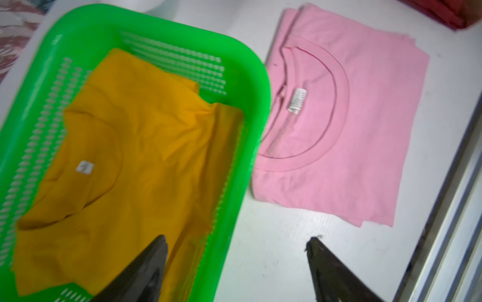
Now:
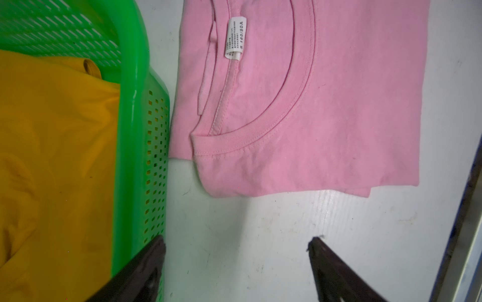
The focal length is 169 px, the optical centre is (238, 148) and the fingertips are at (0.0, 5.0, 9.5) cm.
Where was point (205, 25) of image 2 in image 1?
[276, 84]
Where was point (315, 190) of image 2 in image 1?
[326, 213]
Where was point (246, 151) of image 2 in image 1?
[287, 174]
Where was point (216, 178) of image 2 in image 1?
[263, 187]
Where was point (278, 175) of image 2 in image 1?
[304, 196]
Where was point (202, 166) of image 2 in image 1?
[256, 176]
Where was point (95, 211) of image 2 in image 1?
[164, 188]
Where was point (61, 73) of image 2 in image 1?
[178, 87]
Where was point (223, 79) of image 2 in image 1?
[282, 123]
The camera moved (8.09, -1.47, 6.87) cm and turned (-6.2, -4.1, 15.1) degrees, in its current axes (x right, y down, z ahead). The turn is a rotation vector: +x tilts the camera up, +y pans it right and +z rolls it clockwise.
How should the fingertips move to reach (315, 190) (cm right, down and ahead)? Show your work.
Same point in image 1: (326, 213)
Lens distortion: small
With the camera's turn undone = (326, 213) rotated by (6.2, 4.1, -15.1) degrees = (351, 169)
Shift in x = 351 - 315 = 36 px
Pixels from centre = 351 - 238 = 113 px
Depth = (focal length × move right - pixels from centre × move ahead) / shift = (169 × 8.09 - 113 × 6.87) / 36 = (1367.21 - 776.31) / 36 = 590.9 / 36 = 16.4 cm
Right of the camera ≈ 7.6 cm
Down from the camera ≈ 3.9 cm
Offset = (right, down, depth) - fingertips = (7.6, 3.9, 16.4) - (0.0, 5.0, 9.5) = (7.6, -1.1, 6.9) cm
Is that point where the fingertips would close? no
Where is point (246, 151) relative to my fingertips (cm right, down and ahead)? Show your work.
Same point in image 1: (287, 174)
Lens distortion: small
With the camera's turn undone = (287, 174) rotated by (6.2, 4.1, -15.1) degrees = (303, 141)
Shift in x = 303 - 246 = 57 px
Pixels from centre = 303 - 238 = 65 px
Depth = (focal length × move right - pixels from centre × move ahead) / shift = (169 × 8.09 - 65 × 6.87) / 57 = (1367.21 - 446.55) / 57 = 920.66 / 57 = 16.2 cm
Right of the camera = (x - centre x) × depth / focal length = (246 - 238) × 16.2 / 169 = 0.8 cm
Down from the camera = (y - centre y) × depth / focal length = (151 - 148) × 16.2 / 169 = 0.3 cm
Offset = (right, down, depth) - fingertips = (0.8, 0.3, 16.2) - (0.0, 5.0, 9.5) = (0.8, -4.7, 6.7) cm
Is that point where the fingertips would close? no
